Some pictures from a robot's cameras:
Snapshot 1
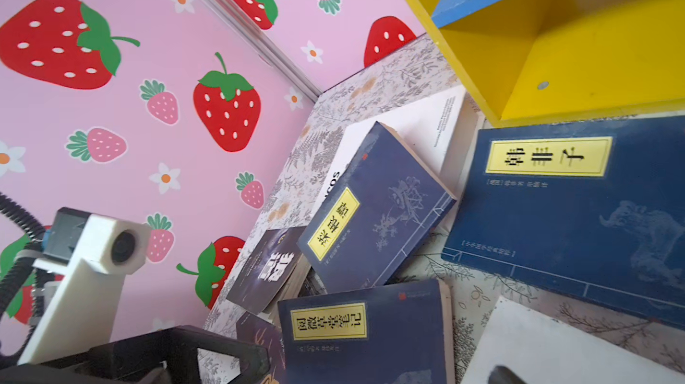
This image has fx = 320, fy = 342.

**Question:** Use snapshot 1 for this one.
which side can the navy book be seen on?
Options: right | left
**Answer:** right

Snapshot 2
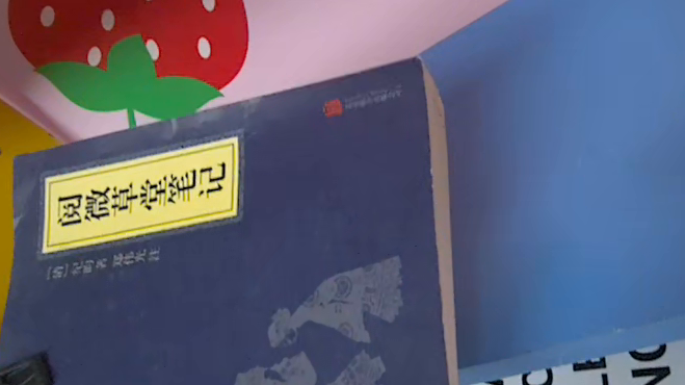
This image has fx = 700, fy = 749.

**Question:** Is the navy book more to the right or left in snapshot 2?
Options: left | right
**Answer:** left

